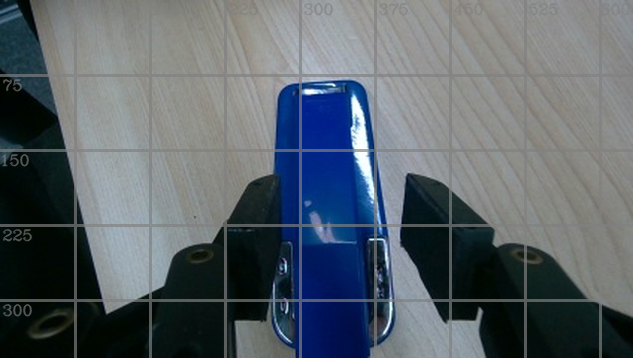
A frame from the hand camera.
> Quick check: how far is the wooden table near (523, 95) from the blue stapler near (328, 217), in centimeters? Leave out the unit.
13.7
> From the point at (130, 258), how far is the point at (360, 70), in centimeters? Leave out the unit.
16.3
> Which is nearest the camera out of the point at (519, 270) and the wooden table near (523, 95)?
point at (519, 270)
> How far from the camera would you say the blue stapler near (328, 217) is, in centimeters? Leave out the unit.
12.4
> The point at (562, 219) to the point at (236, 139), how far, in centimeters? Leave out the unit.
17.4
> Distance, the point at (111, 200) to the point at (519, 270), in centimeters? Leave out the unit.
19.1
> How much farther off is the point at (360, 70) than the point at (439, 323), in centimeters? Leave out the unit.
3.5
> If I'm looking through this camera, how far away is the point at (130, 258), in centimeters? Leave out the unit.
16.9
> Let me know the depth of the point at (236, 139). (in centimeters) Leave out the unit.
18.2
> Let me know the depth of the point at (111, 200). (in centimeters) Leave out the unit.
17.7
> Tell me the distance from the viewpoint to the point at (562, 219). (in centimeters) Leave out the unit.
16.1
